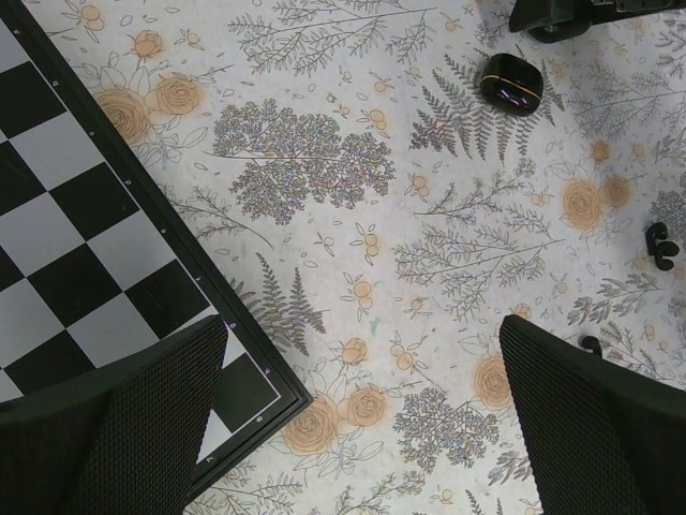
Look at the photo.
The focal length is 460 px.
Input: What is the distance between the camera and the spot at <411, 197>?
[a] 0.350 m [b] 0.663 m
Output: a
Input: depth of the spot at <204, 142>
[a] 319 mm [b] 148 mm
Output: a
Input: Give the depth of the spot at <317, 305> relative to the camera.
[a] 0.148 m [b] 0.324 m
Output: b
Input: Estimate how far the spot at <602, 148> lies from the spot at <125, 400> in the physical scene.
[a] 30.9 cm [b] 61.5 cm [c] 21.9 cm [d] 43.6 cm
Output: d
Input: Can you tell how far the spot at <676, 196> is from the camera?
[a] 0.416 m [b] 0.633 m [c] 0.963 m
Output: a
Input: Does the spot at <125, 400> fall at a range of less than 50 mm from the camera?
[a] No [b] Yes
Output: a
